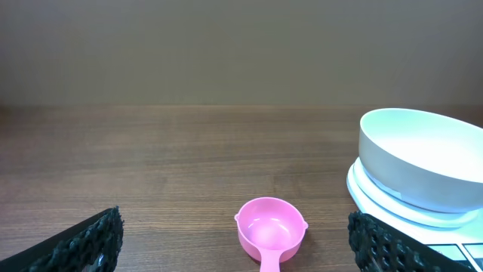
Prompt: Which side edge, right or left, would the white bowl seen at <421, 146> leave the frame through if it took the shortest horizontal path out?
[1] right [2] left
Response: 1

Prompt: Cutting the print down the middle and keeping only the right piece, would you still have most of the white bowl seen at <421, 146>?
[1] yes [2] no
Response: 1

